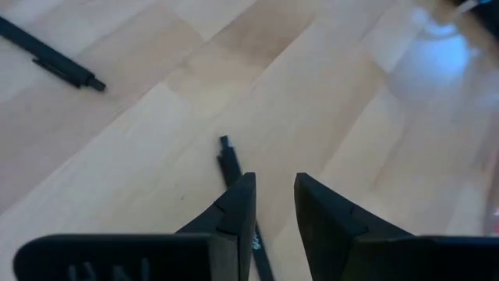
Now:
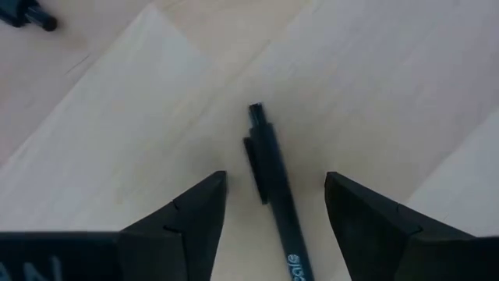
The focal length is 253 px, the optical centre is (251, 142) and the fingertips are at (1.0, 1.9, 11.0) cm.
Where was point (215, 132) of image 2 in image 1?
[195, 158]
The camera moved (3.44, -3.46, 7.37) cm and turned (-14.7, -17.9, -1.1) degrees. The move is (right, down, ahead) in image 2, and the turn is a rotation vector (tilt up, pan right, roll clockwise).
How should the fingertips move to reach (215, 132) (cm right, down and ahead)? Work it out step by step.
Match in image 1: (195, 158)
Lens distortion: small
Corrected for the turn = (195, 158) rotated by (14.7, 17.9, 1.1) degrees = (276, 92)
Parallax in x = 276 − 215 = 61 px
Pixels from centre = 276 − 251 = 25 px
Depth = (focal length × move right − pixels from centre × move ahead) ÷ parallax = (253 × 3.44 − 25 × 7.37) ÷ 61 = (870.32 − 184.25) ÷ 61 = 686.07 ÷ 61 = 11.2 cm
Right of the camera = (x − centre x) × depth ÷ focal length = (215 − 251) × 11.2 ÷ 253 = -1.6 cm
Down from the camera = (y − centre y) × depth ÷ focal length = (132 − 142) × 11.2 ÷ 253 = -0.4 cm
From the fingertips = (right, down, depth) − fingertips = (-1.6, -0.4, 11.2) − (1.0, 1.9, 11.0) = (-2.6, -2.3, 0.2) cm
Between the fingers? no
